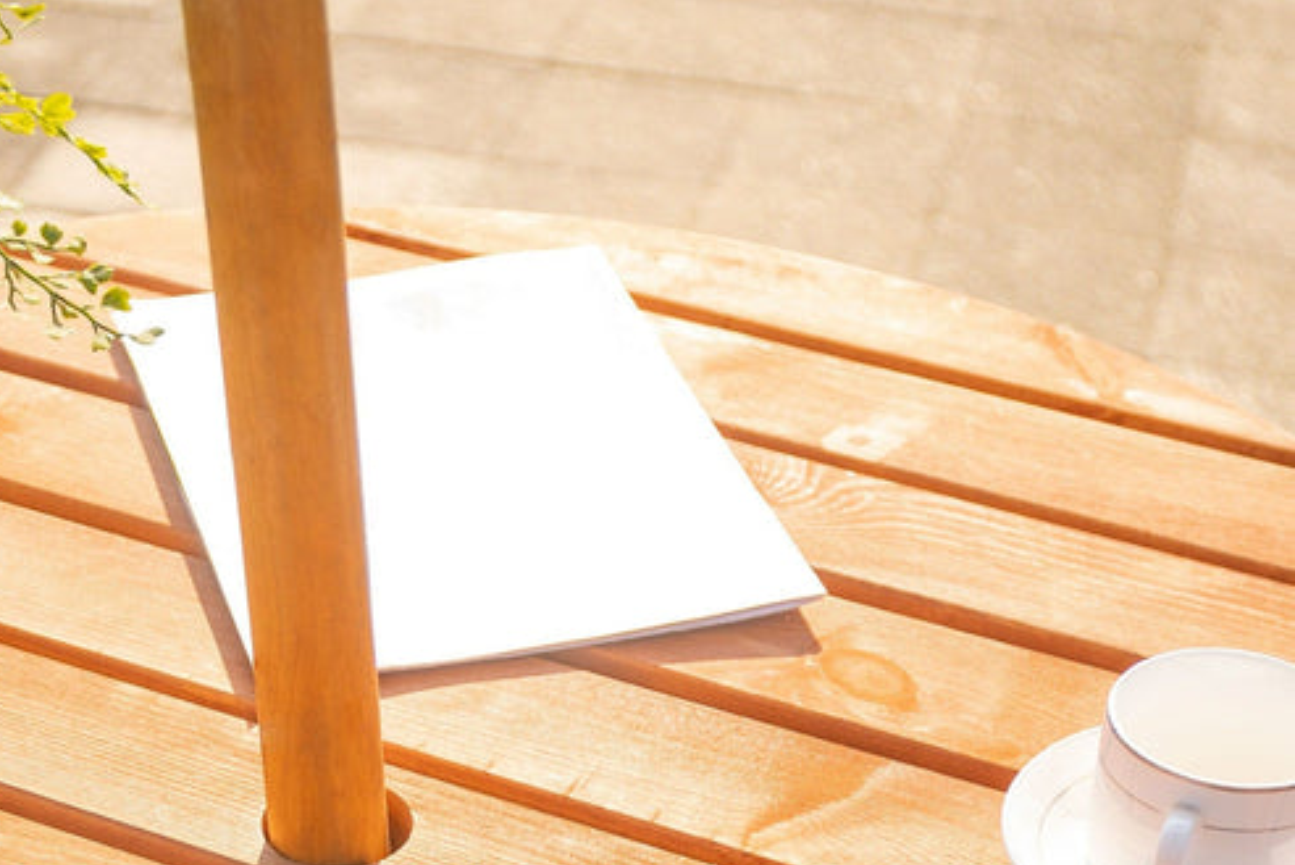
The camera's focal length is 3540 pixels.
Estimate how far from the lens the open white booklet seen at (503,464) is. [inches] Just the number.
54.8
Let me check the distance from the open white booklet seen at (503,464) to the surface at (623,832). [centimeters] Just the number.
21.7
